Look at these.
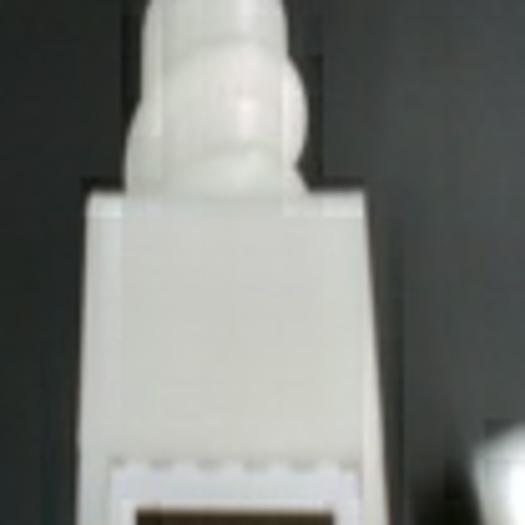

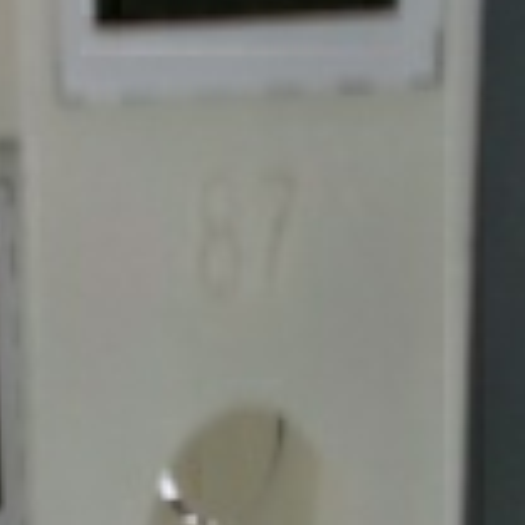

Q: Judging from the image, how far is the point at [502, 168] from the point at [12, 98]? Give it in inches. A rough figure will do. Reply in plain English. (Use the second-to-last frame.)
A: Around 5 in.
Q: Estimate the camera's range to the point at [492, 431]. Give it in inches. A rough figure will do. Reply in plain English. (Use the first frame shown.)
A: Roughly 8 in from the viewpoint.
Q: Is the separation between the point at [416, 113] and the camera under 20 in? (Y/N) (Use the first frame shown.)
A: Y
